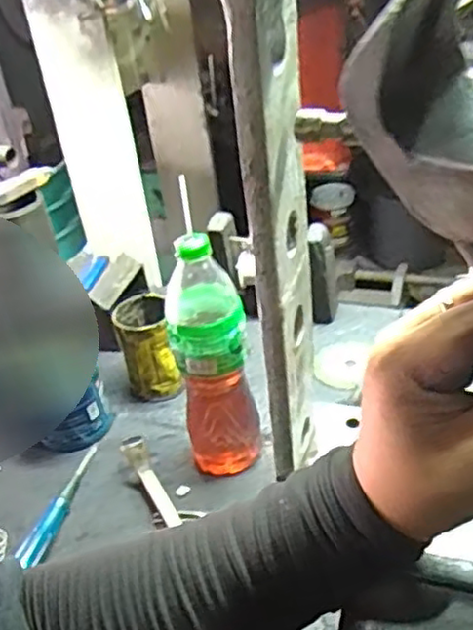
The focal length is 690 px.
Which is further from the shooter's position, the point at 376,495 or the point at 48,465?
the point at 48,465

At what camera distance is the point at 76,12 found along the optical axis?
1.033 metres

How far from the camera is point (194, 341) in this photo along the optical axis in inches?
25.97

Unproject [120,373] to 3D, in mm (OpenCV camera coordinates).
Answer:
(-165, 87, 985)

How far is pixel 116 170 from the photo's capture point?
4.601 feet

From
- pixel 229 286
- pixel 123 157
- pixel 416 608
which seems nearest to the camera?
pixel 416 608

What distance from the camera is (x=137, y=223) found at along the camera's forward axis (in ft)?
5.050

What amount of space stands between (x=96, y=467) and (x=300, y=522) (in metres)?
0.542

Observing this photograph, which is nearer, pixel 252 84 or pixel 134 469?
pixel 252 84

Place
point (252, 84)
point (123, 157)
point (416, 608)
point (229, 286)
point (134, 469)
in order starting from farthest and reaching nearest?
point (123, 157) → point (134, 469) → point (229, 286) → point (416, 608) → point (252, 84)

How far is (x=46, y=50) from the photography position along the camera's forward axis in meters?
1.144

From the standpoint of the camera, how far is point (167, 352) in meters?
0.847

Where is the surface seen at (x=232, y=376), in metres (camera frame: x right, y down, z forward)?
(-0.004, 0.064, 0.687)

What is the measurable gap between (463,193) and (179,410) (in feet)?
2.328

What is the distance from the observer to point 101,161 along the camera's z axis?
1.382 metres

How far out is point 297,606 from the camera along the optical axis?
0.304m

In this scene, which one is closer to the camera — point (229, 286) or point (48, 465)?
point (229, 286)

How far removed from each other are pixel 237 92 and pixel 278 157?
0.033 metres

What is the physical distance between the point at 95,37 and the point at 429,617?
100.3 centimetres

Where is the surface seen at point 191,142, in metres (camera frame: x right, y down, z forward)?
(-0.090, -0.342, 1.466)

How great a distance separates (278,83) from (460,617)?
234 millimetres

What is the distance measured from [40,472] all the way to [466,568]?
61.8 cm

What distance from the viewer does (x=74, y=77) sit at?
1185mm
